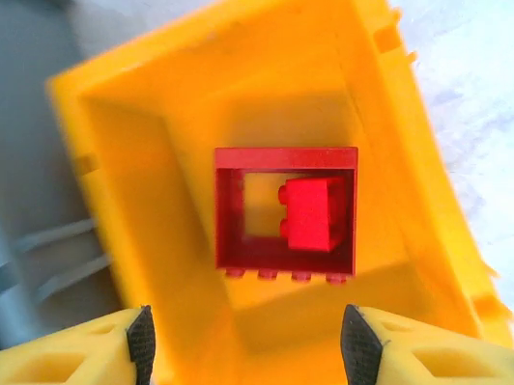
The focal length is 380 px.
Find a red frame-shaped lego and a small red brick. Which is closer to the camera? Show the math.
Red frame-shaped lego: pixel (235, 222), depth ≈ 19.7 cm
Small red brick: pixel (308, 214), depth ≈ 16.7 cm
Depths: 16.7 < 19.7
Closer: small red brick
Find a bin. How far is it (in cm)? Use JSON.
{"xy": [157, 193], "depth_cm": 17.2}
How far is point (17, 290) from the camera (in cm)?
10.6
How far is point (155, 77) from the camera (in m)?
0.149
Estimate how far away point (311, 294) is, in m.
0.201
